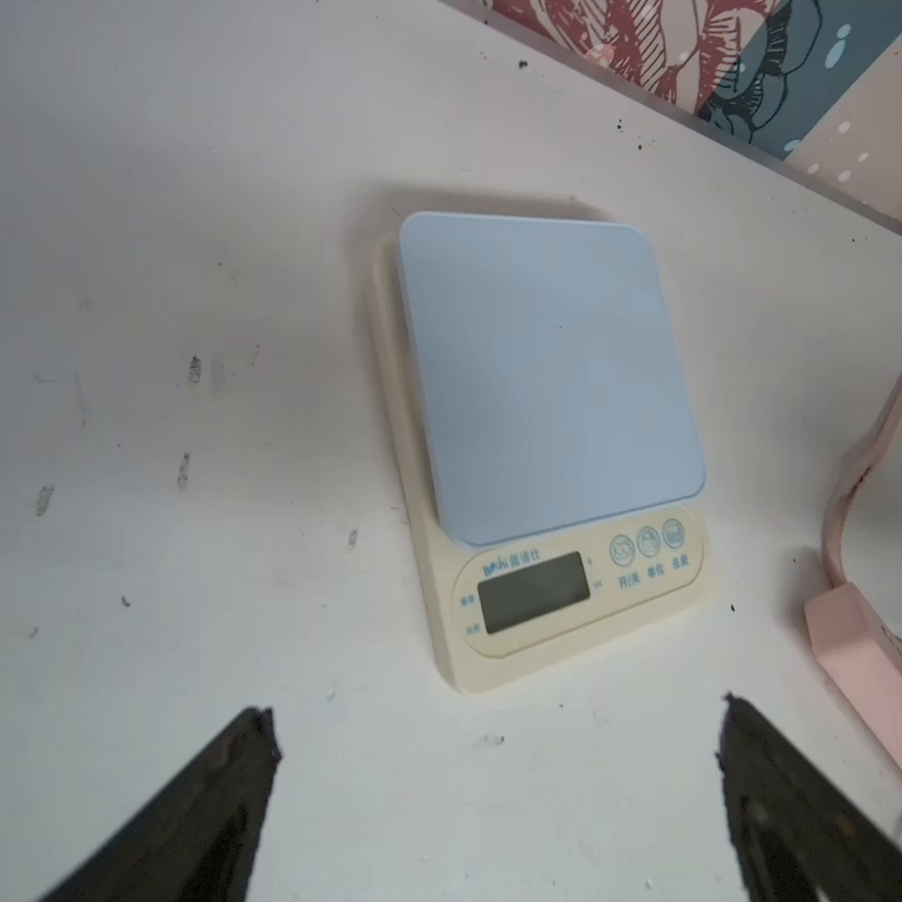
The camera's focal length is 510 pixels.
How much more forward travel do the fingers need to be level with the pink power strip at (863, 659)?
4.1 inches
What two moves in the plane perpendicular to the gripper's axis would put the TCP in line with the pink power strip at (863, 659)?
Right 6.9 inches and down 4.1 inches
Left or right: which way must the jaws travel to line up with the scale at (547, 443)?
Right
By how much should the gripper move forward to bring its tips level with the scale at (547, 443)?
4.6 inches
